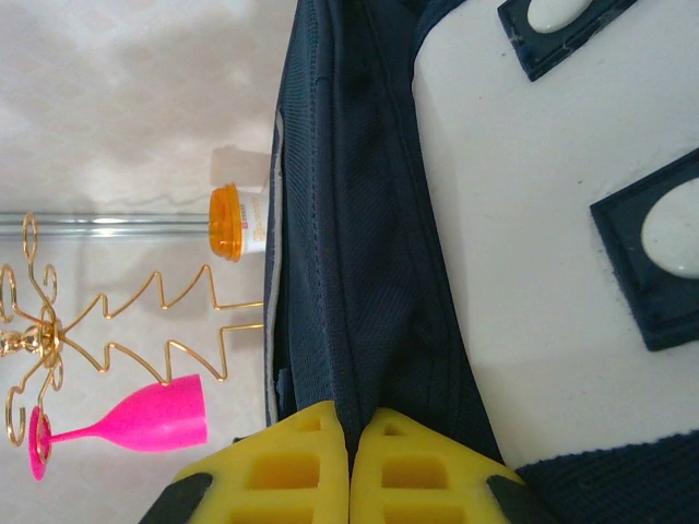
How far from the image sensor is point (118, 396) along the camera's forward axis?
2.155 ft

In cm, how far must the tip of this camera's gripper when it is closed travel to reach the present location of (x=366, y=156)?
6.2

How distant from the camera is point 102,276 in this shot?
0.716 metres

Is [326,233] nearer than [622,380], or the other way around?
[622,380]

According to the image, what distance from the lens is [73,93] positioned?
0.472m

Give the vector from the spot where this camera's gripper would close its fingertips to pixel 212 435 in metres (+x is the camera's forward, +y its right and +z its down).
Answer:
(0.594, -0.220, 0.236)

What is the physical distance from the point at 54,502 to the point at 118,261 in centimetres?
36.5

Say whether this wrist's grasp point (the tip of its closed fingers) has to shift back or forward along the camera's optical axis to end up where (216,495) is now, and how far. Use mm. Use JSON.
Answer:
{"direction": "back", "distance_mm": 35}

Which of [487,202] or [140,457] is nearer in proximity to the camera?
[487,202]

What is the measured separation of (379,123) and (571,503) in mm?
86

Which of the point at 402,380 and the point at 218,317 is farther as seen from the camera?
the point at 218,317

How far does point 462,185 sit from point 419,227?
0.045 feet

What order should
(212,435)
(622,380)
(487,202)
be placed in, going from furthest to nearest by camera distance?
(212,435)
(487,202)
(622,380)

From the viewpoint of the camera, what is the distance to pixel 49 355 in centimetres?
44.3

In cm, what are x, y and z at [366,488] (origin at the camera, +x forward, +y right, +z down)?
(6.0, 0.2, 3.1)

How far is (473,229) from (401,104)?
0.040 metres

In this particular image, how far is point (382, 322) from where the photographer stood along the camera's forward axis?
8.5 cm

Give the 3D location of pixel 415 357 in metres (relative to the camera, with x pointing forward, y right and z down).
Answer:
(0.088, 0.014, 0.019)

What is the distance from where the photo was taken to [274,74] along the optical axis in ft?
1.689

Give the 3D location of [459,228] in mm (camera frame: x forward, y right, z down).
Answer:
(90, 23, -8)

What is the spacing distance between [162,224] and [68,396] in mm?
313

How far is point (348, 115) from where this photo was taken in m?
0.101

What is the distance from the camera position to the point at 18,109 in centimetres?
47.5

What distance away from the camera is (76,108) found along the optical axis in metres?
0.495

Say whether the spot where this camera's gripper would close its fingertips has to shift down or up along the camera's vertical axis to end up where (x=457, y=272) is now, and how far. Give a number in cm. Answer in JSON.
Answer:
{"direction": "up", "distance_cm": 3.5}

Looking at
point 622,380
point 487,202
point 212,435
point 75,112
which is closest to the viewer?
point 622,380

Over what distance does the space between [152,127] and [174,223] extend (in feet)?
0.842
